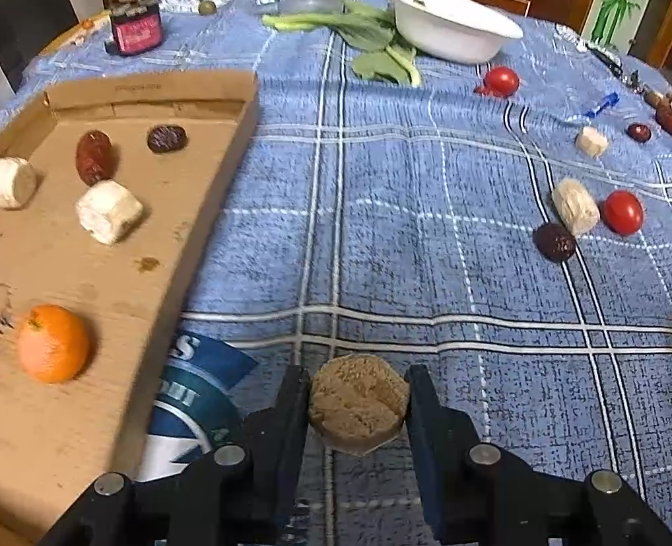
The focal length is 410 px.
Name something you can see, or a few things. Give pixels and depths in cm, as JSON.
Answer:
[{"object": "cardboard tray", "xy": [155, 84], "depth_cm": 25.8}]

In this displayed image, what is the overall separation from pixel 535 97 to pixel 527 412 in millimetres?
309

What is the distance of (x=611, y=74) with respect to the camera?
41.2cm

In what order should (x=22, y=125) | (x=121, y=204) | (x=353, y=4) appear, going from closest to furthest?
1. (x=121, y=204)
2. (x=22, y=125)
3. (x=353, y=4)

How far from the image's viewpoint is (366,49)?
36.3 centimetres

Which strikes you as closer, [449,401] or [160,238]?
[449,401]

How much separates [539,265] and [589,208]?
0.05 metres

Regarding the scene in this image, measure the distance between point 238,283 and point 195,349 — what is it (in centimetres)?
4.0

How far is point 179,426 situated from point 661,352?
0.26 metres

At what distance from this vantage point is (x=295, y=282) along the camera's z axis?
0.20m

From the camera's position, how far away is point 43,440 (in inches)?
5.43

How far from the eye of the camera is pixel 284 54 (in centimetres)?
35.1

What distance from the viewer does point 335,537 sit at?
0.13 m

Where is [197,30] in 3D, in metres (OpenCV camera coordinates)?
(-0.166, -0.282, 0.395)

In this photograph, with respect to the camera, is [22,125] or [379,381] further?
[22,125]

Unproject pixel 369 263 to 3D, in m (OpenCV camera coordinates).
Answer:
(0.017, -0.005, 0.207)

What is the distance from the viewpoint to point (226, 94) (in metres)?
0.26

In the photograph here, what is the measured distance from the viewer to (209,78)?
9.92 inches
